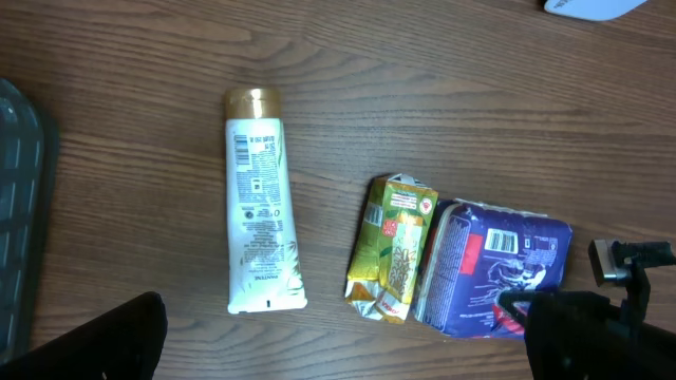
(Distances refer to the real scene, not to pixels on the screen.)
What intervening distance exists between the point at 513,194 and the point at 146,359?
1.246ft

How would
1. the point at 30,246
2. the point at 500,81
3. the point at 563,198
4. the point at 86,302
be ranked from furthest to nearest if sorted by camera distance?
the point at 563,198 → the point at 500,81 → the point at 86,302 → the point at 30,246

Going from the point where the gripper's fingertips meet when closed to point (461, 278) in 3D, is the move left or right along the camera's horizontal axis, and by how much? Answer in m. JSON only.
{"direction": "right", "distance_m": 0.113}

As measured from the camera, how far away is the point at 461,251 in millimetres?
311

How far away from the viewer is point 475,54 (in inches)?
14.01

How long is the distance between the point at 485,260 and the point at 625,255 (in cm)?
12.7

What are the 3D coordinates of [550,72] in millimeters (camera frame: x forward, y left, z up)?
(370, -230, 130)

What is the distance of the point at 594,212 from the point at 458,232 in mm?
205

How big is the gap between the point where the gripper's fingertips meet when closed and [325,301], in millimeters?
274

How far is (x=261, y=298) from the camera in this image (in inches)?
13.04

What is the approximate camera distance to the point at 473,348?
0.388 meters

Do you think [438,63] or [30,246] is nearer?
[30,246]

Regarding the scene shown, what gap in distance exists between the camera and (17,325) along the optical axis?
286 mm

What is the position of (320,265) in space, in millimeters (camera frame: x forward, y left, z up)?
(352, 19, -76)

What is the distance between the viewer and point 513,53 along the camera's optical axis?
0.362 m

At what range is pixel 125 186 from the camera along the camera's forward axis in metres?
0.317

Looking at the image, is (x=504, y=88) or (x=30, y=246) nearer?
(x=30, y=246)

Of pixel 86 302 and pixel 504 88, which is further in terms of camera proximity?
pixel 504 88

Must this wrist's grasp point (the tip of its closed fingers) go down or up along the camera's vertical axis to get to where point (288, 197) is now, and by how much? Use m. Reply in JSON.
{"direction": "up", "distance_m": 0.028}

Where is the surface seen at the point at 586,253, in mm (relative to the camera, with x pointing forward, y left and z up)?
(398, -290, -73)

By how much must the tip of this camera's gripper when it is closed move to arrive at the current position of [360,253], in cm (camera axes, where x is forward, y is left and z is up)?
(24.4, -2.2, -2.8)

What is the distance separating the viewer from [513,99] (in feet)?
1.203

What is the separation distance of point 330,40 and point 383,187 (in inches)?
6.00

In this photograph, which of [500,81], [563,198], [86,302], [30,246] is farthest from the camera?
[563,198]

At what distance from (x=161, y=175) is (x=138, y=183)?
0.069 feet

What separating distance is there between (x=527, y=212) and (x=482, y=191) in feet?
0.187

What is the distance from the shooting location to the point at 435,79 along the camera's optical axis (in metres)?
0.352
